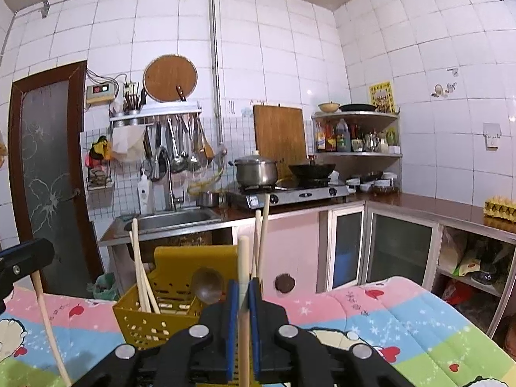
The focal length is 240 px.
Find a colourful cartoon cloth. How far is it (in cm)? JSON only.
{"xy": [415, 327], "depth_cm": 26.6}
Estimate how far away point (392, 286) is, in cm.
38.9
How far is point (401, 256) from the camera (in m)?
1.193
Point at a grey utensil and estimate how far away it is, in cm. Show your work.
Position in the image: (207, 282)
Edges: (203, 301), (211, 268)
Size in the image = √((211 - 203)² + (301 - 268)²) = 34 px
Real size ≈ 3.8 cm
Depth = focal length × real size / size in the image = 240 × 3.8 / 34 = 26.8 cm
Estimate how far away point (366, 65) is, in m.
1.632
